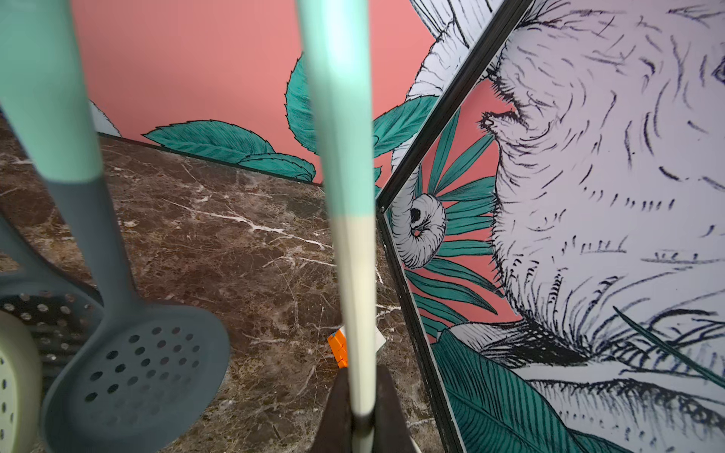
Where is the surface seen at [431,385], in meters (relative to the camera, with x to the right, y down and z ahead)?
(0.131, 0.259, 0.462)

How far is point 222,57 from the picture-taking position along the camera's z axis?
1.421ft

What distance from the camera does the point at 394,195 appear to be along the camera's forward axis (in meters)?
0.722

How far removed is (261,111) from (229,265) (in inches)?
11.63

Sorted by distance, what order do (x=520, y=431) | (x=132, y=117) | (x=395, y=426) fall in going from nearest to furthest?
(x=395, y=426) < (x=520, y=431) < (x=132, y=117)

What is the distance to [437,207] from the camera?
57.8cm

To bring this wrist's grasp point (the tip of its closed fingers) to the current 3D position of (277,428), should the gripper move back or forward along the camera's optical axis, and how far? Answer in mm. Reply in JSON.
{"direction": "forward", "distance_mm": 213}

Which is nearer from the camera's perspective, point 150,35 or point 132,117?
point 150,35

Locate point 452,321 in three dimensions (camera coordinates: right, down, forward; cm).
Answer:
(18.5, 16.4, 50.2)

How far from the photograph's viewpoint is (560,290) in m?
0.350

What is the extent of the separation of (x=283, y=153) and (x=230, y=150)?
0.362 feet

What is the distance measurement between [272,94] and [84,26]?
26.4cm

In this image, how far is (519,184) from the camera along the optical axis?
41.9 centimetres

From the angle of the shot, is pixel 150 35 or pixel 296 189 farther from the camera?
pixel 296 189

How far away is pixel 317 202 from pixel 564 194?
44.8 cm

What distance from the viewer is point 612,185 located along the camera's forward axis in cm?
31.4

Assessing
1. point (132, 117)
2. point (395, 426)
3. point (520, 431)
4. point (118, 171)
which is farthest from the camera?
point (132, 117)

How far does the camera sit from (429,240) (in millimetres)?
586

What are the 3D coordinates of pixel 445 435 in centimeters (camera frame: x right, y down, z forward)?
(14.0, 30.7, 41.2)

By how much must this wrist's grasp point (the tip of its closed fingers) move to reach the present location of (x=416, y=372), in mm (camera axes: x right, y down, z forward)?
(98, 174, 342)

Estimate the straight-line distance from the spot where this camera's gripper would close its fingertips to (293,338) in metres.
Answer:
0.318

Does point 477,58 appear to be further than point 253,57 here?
Yes

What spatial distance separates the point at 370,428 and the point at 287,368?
1.061 feet

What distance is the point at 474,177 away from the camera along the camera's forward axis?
0.498 metres

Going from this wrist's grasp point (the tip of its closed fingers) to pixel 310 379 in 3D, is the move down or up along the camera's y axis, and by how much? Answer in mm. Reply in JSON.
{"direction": "down", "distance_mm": 142}

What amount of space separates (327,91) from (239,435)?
36.9 centimetres

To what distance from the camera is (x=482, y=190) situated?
47.9 cm
